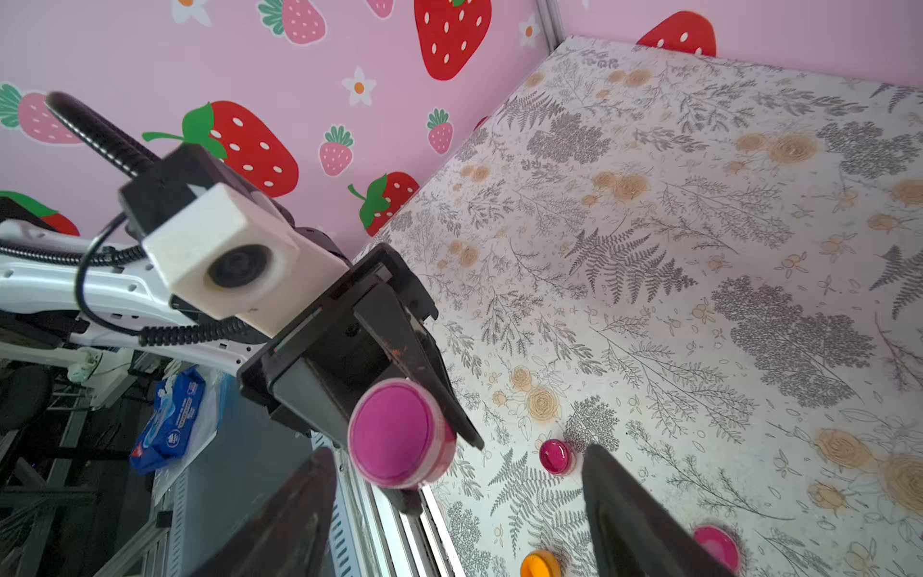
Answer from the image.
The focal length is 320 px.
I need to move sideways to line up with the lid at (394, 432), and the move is 22 mm left.
